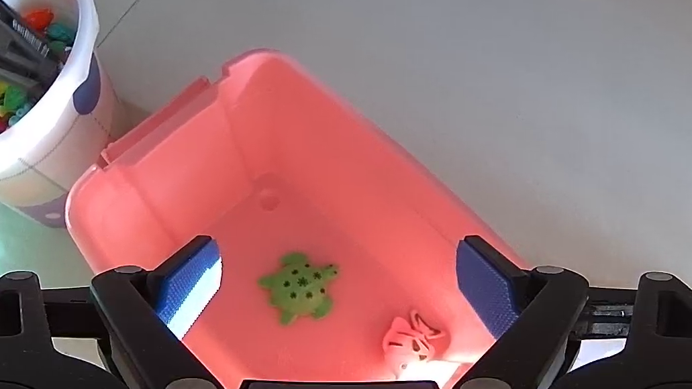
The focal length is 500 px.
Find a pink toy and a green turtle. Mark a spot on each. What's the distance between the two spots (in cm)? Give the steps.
Pink toy: at (413, 345), depth ≈ 38.0 cm
Green turtle: at (301, 288), depth ≈ 40.0 cm
Gap across the image ≈ 10.2 cm
Depth gap = 40.0 - 38.0 = 2.0 cm
Distance = √(gap across the image² + depth gap²) = √(10.2² + 2.0²) = 10.4 cm
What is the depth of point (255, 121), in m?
0.383
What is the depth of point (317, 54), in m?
0.539
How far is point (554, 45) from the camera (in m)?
0.577
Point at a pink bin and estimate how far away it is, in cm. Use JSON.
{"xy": [257, 127], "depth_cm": 38.9}
